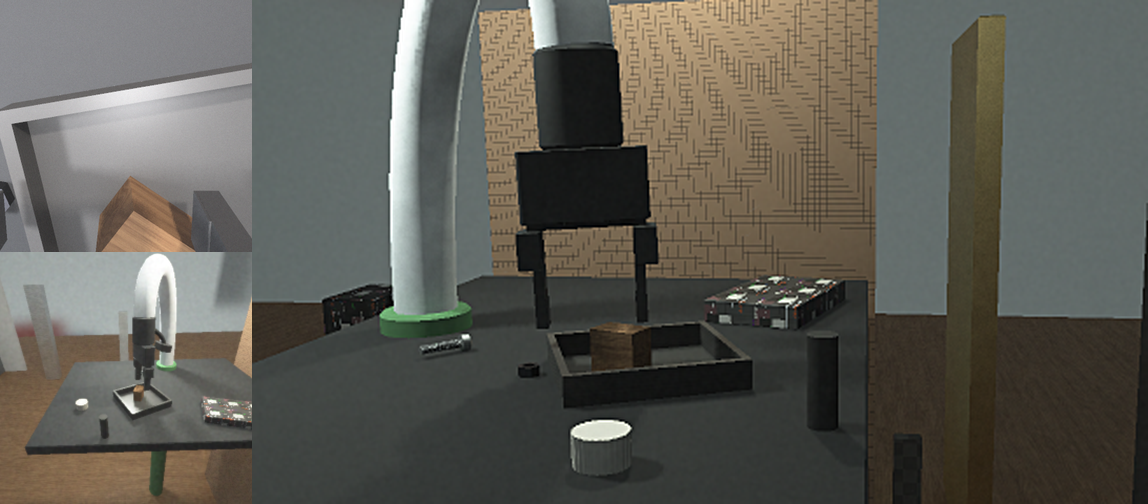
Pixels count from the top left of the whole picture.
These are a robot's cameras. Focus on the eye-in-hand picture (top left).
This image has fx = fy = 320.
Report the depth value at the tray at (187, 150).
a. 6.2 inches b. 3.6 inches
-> a
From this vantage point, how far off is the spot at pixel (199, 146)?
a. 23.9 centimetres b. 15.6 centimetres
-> b
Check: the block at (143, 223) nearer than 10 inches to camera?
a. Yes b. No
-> a
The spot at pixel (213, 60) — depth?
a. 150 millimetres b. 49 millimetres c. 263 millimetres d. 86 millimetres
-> a
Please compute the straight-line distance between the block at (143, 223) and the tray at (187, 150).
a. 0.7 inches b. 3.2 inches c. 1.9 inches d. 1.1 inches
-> c
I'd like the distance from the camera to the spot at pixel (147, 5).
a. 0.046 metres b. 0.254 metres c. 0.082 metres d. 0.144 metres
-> d
